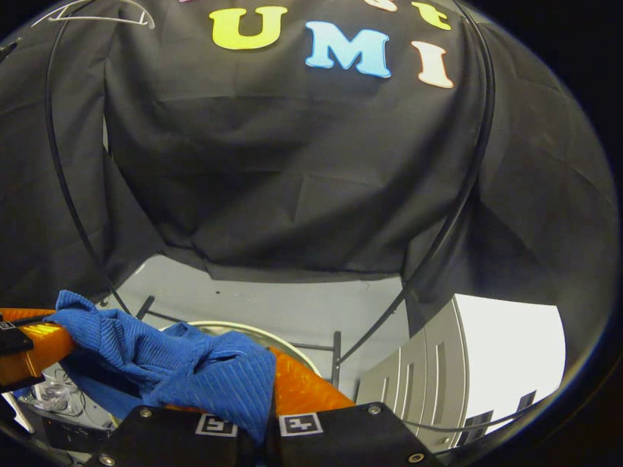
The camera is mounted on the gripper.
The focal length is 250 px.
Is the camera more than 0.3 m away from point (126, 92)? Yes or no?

Yes.

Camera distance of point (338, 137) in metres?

0.798 m.

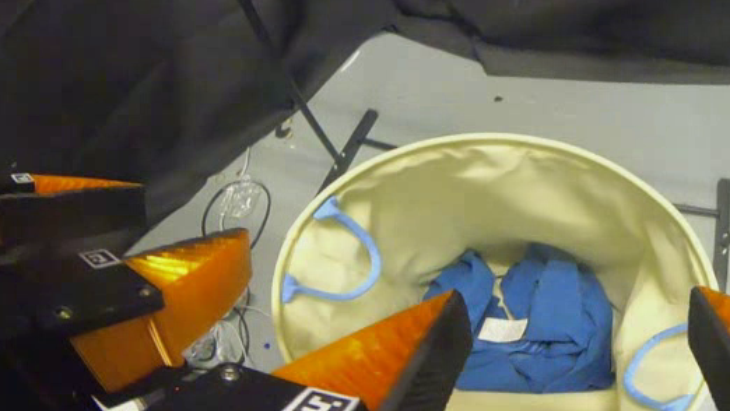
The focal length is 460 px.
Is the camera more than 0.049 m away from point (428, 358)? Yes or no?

Yes.

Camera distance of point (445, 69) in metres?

0.915 m.

